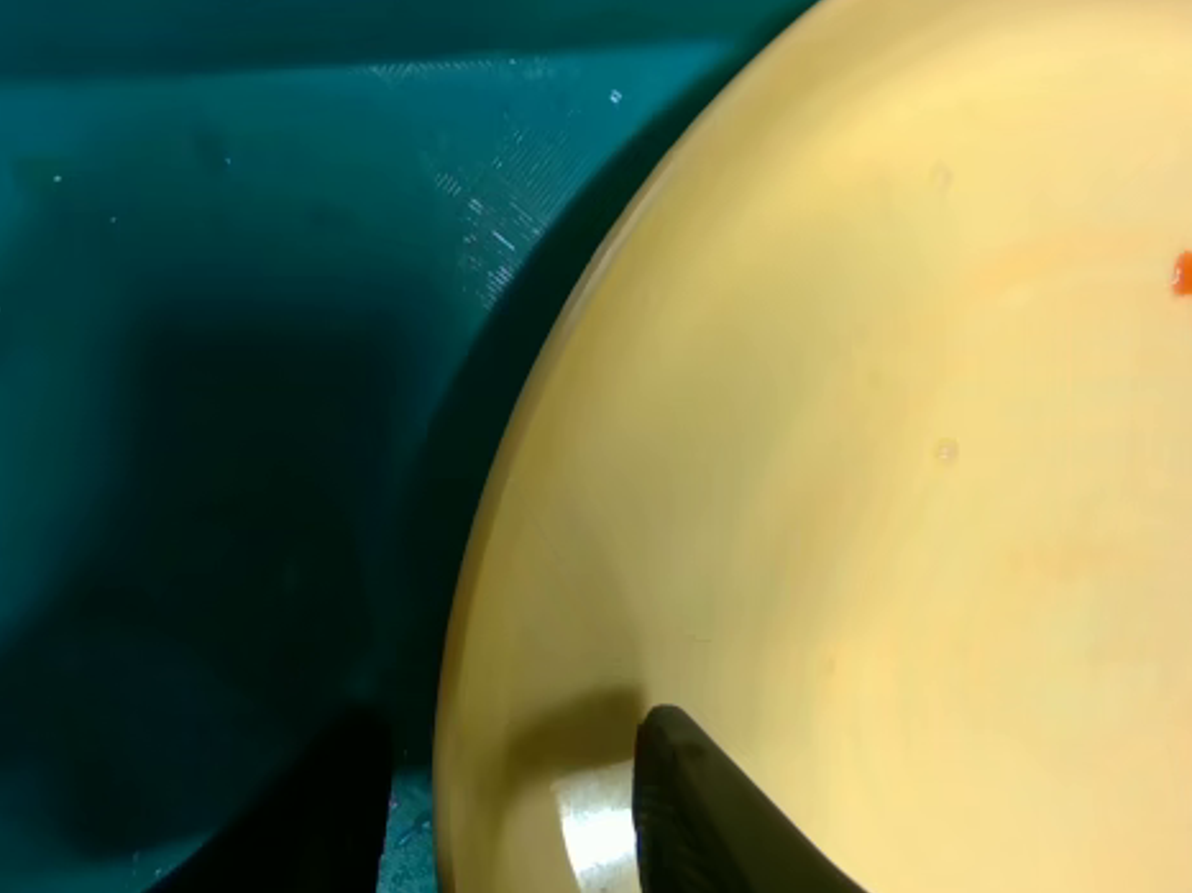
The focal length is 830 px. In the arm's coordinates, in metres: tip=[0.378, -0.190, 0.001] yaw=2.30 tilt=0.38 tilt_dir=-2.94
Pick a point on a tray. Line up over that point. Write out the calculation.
Tray: pixel (75, 321)
Going straight down, the gripper lands at: (503, 744)
Offset right in the image ≈ -0.044 m
Offset up in the image ≈ 0.046 m
Image right, in the arm's axes = (cos(yaw), sin(yaw)) = (cos(2.30), sin(2.30)) = (-0.666, 0.746)
Image up, in the arm's axes = (-sin(yaw), cos(yaw)) = (-0.746, -0.666)
Move = offset right * image right + offset up * image up = -0.044 * (-0.666, 0.746) + 0.046 * (-0.746, -0.666) = (-0.005, -0.063) m
Target = tip + move = (0.378, -0.190) + (-0.005, -0.063) = (0.373, -0.253) m
Distance to move = sqrt((-0.005)^2 + (-0.063)^2) = 0.063 m
Lined up before moving (within 0.02 m)? 0.063 >= 0.02, so no
